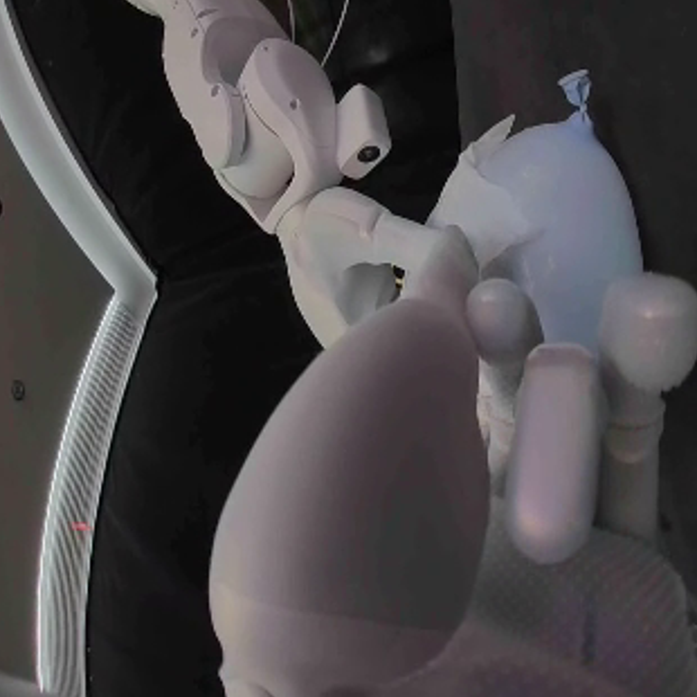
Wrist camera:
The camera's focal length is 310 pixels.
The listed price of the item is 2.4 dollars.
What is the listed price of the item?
The listed price of the item is 2.4 dollars.
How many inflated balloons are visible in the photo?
One balloon.
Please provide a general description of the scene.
A pale robotic arm extends over a dark surface, with smooth, light-coloured gripper parts filling much of the foreground. A pale blue object with a tied end rests beyond them, next to a thin white piece of material. A bright, glowing strip runs along the left side.
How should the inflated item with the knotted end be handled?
It should be held gently and kept away from sharp edges so that it does not burst.
Measure the balloon at (x=572, y=216) to the spot at pixel (x=365, y=102), straight line. Report lengths in metres.
0.156
